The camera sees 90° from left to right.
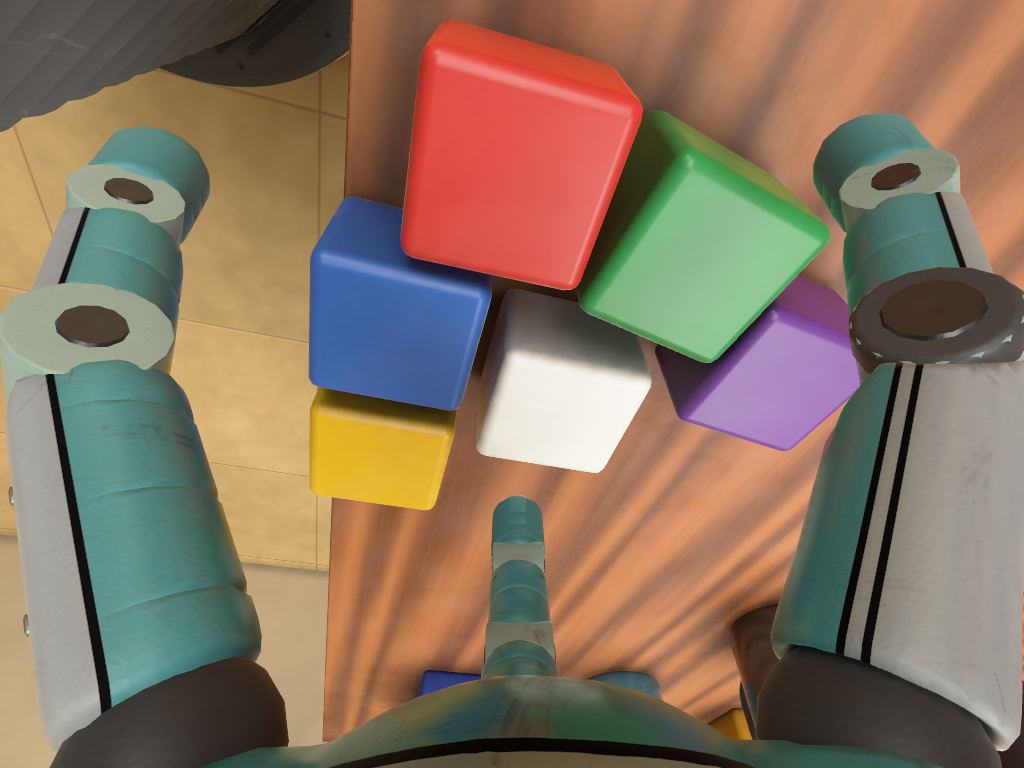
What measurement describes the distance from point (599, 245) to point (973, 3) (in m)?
0.14

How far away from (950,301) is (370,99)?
175mm

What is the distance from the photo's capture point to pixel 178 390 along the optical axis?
0.225ft

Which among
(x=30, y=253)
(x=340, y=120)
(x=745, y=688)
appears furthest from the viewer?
(x=30, y=253)

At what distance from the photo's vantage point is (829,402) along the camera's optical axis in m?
0.20

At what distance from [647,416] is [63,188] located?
130.3 centimetres

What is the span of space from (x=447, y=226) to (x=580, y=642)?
435mm

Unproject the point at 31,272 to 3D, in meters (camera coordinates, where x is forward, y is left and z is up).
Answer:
(1.161, 1.083, 0.251)

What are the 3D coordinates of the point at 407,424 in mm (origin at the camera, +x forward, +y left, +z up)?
(213, 43, -17)

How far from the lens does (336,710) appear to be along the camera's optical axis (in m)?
0.59

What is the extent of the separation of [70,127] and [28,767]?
67.06 inches

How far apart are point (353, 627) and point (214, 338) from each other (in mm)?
1085

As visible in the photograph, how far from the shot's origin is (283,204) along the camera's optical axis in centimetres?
106.4

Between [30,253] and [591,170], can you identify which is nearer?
[591,170]

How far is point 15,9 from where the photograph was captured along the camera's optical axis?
0.722ft

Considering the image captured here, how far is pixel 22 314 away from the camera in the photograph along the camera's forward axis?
62 mm

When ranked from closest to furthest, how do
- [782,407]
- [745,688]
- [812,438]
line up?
[782,407], [812,438], [745,688]

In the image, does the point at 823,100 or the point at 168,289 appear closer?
the point at 168,289

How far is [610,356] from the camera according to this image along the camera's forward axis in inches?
7.93

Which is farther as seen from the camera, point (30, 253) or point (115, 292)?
point (30, 253)

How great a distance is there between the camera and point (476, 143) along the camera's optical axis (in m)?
0.14

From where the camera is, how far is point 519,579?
5.94 inches

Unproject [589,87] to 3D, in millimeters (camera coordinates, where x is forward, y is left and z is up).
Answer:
(132, -20, 76)
